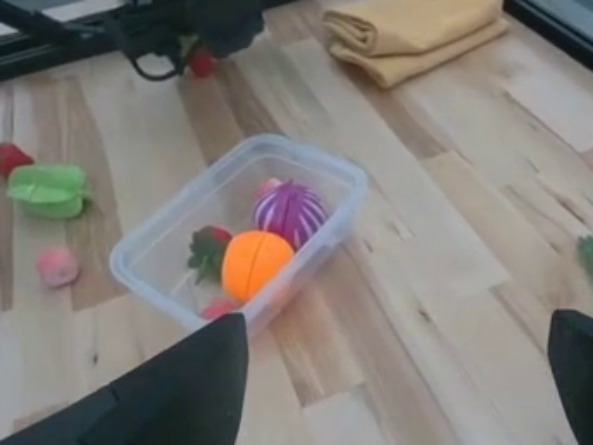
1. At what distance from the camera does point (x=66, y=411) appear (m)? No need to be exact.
The distance between the lens and point (x=66, y=411) is 0.07 m.
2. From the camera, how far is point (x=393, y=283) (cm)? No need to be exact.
Point (x=393, y=283) lies at roughly 41 cm from the camera.
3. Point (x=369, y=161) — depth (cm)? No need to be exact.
From the lens, point (x=369, y=161) is about 51 cm away.
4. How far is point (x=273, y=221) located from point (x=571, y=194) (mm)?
The distance of point (x=273, y=221) from point (x=571, y=194) is about 247 mm.
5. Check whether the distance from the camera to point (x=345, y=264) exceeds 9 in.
Yes
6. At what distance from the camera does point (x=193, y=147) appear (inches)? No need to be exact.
Looking through the camera, point (x=193, y=147) is about 22 in away.
